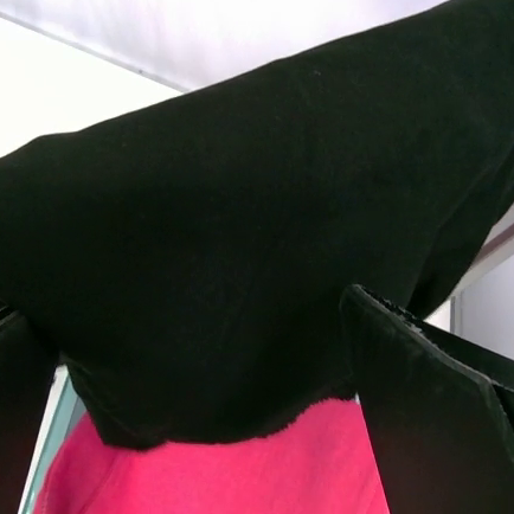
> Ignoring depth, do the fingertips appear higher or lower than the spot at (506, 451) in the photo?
higher
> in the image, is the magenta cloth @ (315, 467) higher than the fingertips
no
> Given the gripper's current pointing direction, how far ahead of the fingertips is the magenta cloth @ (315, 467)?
1.3 cm
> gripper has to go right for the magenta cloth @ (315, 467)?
yes
